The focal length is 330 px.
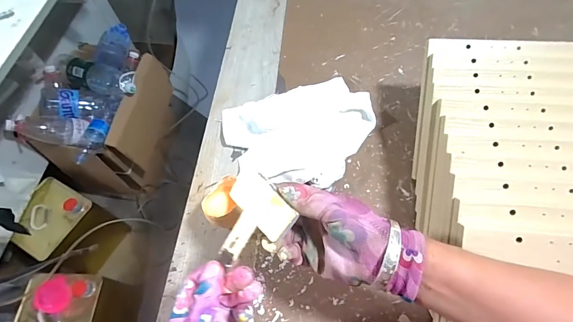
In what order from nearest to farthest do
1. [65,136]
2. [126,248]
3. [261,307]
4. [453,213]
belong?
[453,213]
[261,307]
[65,136]
[126,248]

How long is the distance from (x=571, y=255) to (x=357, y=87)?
372 mm

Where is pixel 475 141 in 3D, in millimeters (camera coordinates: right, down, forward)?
(216, -22, 376)

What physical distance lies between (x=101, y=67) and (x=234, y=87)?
2.709 ft

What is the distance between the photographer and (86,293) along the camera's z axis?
3.296 feet

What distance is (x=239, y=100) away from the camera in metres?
0.582

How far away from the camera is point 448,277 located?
26.5 centimetres

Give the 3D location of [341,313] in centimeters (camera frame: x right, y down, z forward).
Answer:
(6.8, 19.0, 40.8)

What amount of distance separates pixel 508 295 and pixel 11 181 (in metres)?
1.343

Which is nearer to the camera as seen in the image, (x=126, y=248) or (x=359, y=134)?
(x=359, y=134)

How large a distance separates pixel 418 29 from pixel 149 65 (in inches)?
38.52

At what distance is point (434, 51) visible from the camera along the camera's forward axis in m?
0.441

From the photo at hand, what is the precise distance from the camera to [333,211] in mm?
290

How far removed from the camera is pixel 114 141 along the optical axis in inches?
43.35

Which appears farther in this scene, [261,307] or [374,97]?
[374,97]

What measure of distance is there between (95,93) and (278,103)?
928 mm

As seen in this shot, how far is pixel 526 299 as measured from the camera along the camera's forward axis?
0.243 metres

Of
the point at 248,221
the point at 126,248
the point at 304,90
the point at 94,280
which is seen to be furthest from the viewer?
the point at 126,248

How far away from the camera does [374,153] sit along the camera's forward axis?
1.696 feet

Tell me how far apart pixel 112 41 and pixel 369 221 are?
124.0cm

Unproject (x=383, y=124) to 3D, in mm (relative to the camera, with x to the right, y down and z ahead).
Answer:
(159, -60, 540)

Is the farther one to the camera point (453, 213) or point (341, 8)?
point (341, 8)

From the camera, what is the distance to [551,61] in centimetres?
43.4
